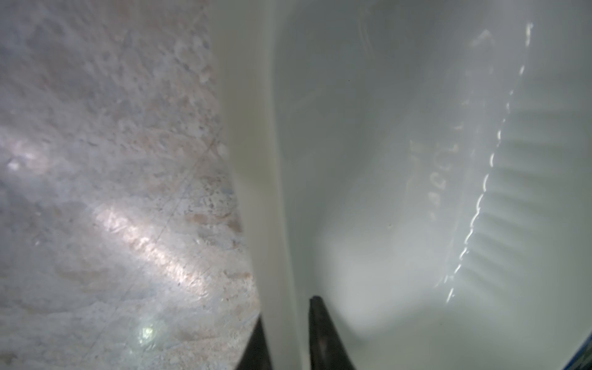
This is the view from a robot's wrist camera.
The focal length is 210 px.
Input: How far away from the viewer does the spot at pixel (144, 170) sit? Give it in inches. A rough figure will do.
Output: 3in
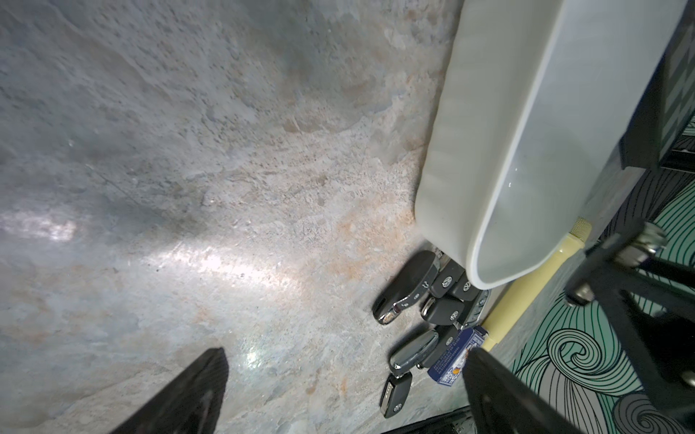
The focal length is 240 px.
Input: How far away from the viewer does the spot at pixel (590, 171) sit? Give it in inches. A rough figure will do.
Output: 10in
